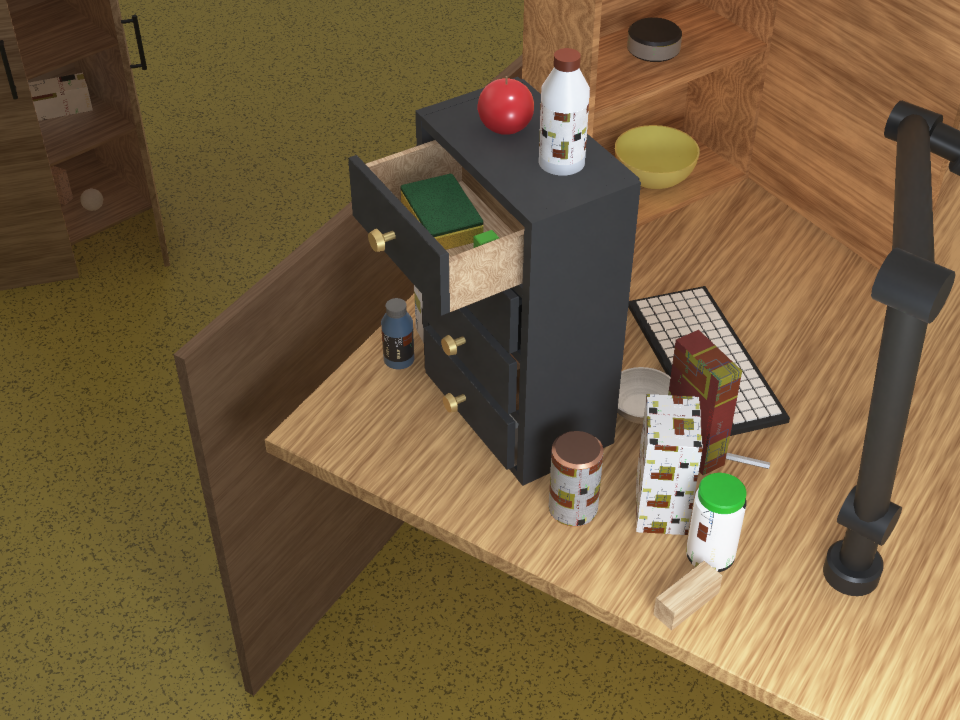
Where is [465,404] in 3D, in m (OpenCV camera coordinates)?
(-0.020, 0.062, 1.883)

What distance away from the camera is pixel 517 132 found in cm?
166.2

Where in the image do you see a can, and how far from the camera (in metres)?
(575, 478), 1.718 metres

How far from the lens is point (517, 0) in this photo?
430.4cm

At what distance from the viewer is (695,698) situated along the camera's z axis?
8.061 ft

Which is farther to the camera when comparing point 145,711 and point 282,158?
point 282,158

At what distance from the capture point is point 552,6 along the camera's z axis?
1.983 metres

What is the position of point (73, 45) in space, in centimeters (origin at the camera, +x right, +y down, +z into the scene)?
(-95.2, -73.7, 316.4)

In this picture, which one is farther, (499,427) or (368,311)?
(368,311)

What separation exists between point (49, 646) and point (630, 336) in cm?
127.8

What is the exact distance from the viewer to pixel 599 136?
2.323m

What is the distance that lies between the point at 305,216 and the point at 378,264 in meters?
1.288

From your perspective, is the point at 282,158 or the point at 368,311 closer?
the point at 368,311

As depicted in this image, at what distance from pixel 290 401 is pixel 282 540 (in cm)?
29.2

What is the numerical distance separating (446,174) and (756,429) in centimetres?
58.0

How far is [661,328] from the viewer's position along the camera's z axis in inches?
80.60

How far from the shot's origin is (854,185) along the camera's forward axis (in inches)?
84.25

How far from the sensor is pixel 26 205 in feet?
10.271
